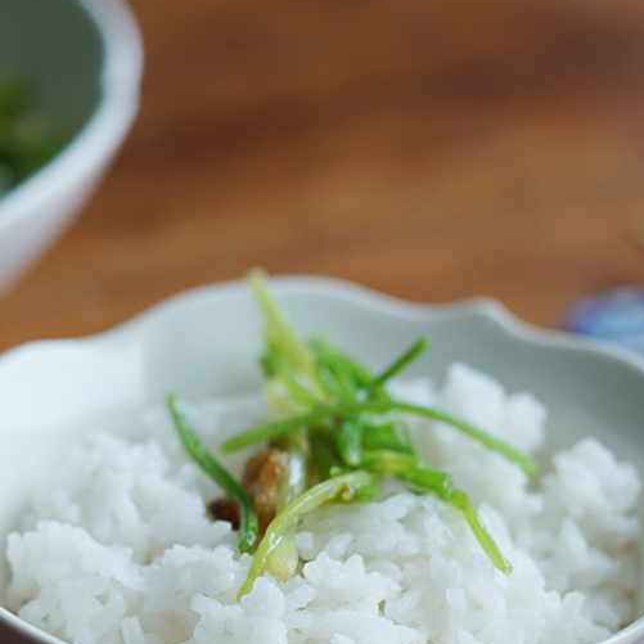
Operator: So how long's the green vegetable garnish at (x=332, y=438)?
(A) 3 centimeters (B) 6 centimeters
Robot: B
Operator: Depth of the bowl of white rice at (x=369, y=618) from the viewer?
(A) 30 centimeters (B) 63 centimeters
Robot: A
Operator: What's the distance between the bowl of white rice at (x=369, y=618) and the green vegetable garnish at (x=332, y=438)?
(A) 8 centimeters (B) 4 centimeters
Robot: B
